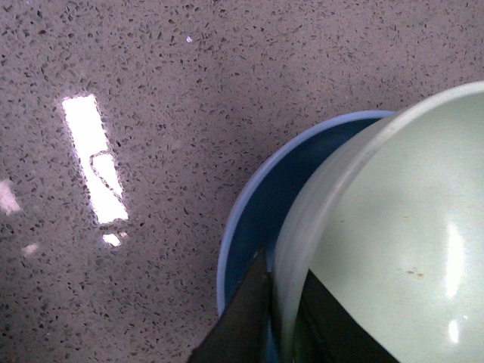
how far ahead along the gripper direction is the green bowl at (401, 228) 1.3 inches.
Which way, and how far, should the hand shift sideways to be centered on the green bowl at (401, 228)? Right 2.6 inches.
